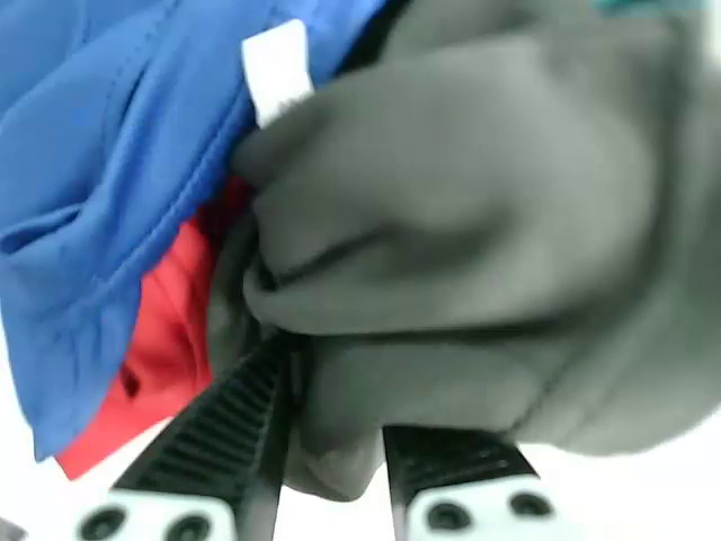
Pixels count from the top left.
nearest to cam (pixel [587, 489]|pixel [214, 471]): pixel [214, 471]
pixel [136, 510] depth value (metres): 0.073
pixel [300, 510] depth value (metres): 0.222
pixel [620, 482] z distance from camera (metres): 0.207
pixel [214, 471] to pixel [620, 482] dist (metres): 0.185
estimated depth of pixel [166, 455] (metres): 0.086
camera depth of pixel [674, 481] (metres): 0.205
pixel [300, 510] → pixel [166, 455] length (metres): 0.154
